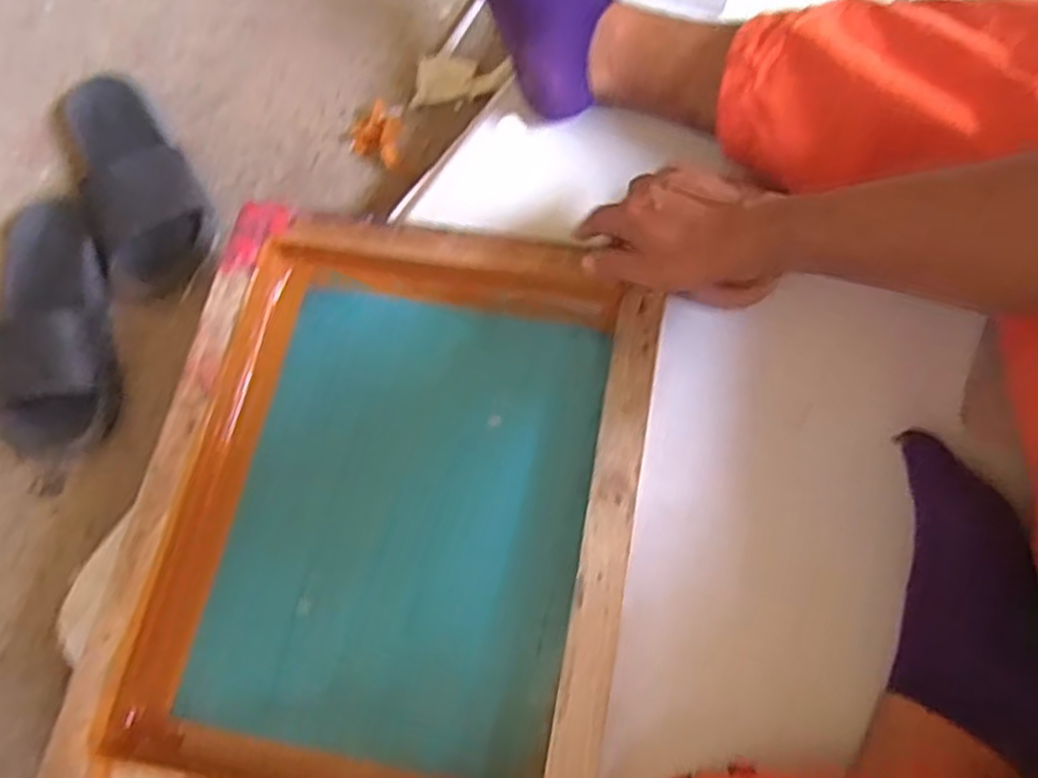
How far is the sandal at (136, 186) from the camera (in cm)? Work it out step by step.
Edge pixels: (93, 76), (180, 289)
True span ≈ 23.4 cm
Span in pixels = √((180 − 93)² + (289 − 76)²) = 230 px
Focal length ≈ 780 px
Depth = focal length × true span / span in pixels = 780 × 23.4 / 230 = 79.4 cm
